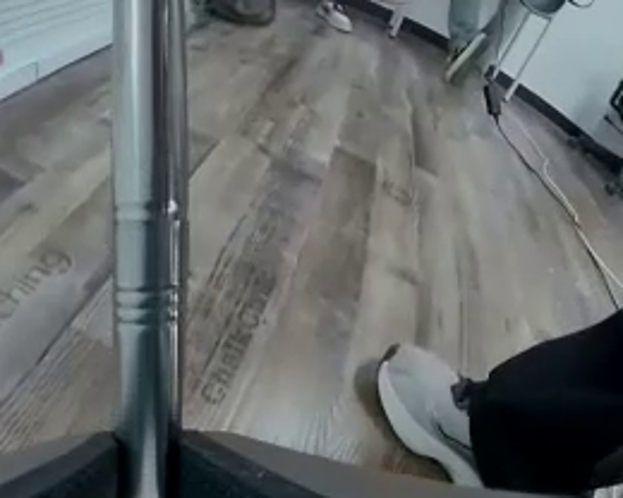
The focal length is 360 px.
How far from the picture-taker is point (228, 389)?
33.0 cm

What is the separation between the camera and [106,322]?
0.31 m

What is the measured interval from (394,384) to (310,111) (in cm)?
59.7

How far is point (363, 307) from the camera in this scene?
19.01 inches

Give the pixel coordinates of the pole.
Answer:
[142,130]

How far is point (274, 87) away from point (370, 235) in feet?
1.47

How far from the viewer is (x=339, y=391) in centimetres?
38.9

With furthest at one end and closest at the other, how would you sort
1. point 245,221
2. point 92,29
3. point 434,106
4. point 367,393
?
1. point 434,106
2. point 92,29
3. point 245,221
4. point 367,393

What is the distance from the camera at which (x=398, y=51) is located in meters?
1.63

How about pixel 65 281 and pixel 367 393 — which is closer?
pixel 65 281

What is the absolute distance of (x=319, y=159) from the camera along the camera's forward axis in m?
0.67

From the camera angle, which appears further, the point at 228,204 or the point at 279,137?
the point at 279,137

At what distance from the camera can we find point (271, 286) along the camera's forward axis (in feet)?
1.43

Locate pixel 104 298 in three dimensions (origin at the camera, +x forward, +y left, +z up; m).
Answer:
(0.322, 0.204, -0.051)

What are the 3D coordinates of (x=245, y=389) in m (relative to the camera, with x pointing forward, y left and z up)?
(0.339, 0.057, -0.136)

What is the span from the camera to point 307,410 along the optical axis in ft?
1.17

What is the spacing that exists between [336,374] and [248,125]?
464 mm

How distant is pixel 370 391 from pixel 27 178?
49.9cm
